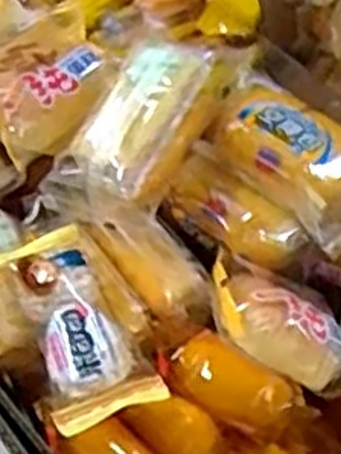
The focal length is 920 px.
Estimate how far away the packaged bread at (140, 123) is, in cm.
59.1
